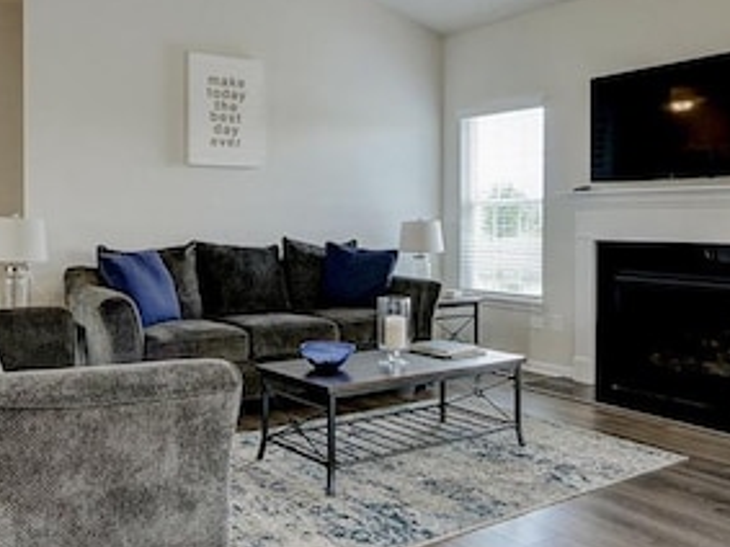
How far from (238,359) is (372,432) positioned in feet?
2.91

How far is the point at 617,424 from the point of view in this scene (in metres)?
4.49

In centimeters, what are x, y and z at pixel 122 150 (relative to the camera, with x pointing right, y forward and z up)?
(-160, 512, 81)

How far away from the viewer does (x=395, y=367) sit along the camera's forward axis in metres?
3.70

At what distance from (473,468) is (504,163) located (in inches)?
126

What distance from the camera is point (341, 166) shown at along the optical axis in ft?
20.1

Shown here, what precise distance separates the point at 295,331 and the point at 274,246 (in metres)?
1.11

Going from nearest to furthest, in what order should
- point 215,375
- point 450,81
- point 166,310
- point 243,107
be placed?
point 215,375 → point 166,310 → point 243,107 → point 450,81

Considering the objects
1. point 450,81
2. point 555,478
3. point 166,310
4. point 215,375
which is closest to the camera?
point 215,375

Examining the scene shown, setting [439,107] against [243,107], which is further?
[439,107]

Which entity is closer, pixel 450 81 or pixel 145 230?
pixel 145 230

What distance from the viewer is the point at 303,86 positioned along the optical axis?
590cm

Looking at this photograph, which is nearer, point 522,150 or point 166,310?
point 166,310

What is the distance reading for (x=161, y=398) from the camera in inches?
79.0

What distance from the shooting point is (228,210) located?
18.3ft

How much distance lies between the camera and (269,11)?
570cm

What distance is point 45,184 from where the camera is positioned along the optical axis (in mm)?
4846

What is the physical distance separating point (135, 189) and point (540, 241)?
9.66ft

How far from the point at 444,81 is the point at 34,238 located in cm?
371

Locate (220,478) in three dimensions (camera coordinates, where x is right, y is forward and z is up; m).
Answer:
(-0.39, 2.14, -0.55)

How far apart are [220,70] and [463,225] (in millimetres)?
2405

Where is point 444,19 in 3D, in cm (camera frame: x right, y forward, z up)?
(64, 629, 205)

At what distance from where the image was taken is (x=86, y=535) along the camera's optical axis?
1.96 metres
